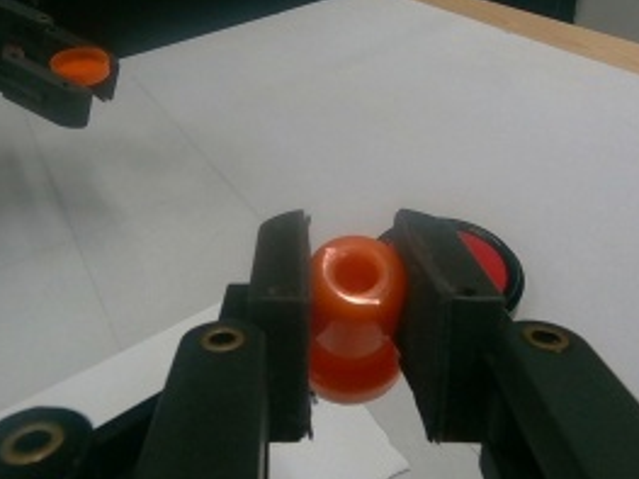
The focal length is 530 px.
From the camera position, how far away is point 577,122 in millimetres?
340

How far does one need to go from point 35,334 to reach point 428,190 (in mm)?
214

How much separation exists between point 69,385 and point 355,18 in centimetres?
43.0

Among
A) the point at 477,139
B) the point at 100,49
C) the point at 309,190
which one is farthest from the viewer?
the point at 477,139

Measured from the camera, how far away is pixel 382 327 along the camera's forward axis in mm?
91

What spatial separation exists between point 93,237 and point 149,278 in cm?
5.4

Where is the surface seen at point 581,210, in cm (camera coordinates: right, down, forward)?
(13.6, -1.5, 27.7)

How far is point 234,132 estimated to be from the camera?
368 millimetres

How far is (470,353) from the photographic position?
0.244 feet

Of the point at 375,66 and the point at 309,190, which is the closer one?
the point at 309,190

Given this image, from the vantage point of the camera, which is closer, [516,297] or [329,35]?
[516,297]

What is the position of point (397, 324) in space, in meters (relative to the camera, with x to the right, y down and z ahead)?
(0.013, 0.015, 0.092)

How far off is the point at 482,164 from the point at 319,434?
0.19m

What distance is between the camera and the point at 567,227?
267mm

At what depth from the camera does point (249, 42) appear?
486mm

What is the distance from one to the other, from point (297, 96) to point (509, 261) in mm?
227

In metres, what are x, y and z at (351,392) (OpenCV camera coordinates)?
(0.006, 0.027, 0.094)

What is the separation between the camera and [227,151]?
348mm

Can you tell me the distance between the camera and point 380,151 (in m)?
0.33

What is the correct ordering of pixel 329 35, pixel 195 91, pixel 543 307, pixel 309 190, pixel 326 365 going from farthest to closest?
pixel 329 35 > pixel 195 91 > pixel 309 190 > pixel 543 307 > pixel 326 365

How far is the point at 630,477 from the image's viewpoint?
0.05 metres

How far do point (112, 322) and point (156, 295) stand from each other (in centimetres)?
2.3

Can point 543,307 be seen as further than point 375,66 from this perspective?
No
